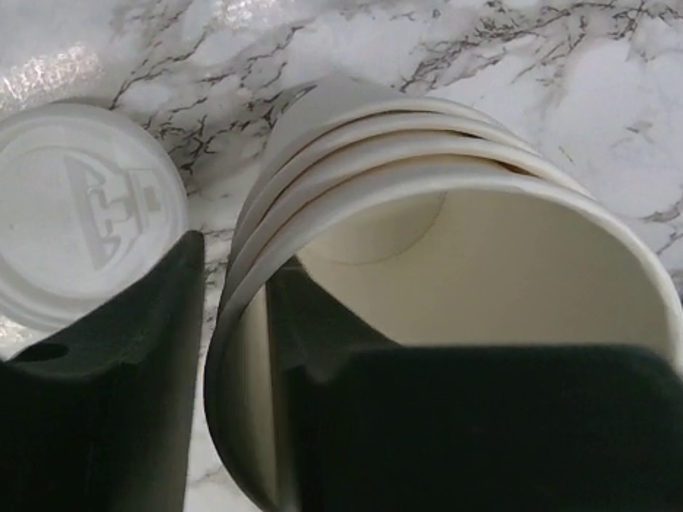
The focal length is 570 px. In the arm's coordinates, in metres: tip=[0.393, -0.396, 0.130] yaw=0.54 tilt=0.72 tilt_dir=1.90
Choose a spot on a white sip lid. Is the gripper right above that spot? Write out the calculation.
White sip lid: at (66, 212)
Where the gripper would land: (202, 172)
Error right in the picture ≈ -0.056 m
Error up in the picture ≈ -0.012 m
Picture right, in the arm's axes = (cos(yaw), sin(yaw)) = (cos(0.54), sin(0.54)) = (0.858, 0.514)
Picture up, in the arm's axes = (-sin(yaw), cos(yaw)) = (-0.514, 0.858)
Move = error right · picture right + error up · picture up = -0.056 · (0.858, 0.514) + (-0.012) · (-0.514, 0.858) = (-0.042, -0.039) m
New position = tip + move = (0.393, -0.396) + (-0.042, -0.039) = (0.351, -0.435) m
Length of the move = √((-0.042)² + (-0.039)²) = 0.057 m
Lined up (within 0.02 m)? 0.057 ≥ 0.02, so no
